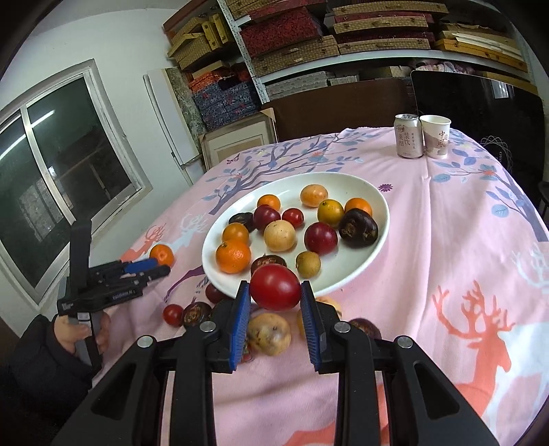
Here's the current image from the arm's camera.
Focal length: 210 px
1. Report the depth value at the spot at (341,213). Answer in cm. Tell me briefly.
Close to 25.3 cm.
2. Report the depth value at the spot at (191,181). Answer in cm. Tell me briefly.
Close to 154.5 cm.
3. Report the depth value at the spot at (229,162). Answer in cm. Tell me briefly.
Close to 73.4 cm.
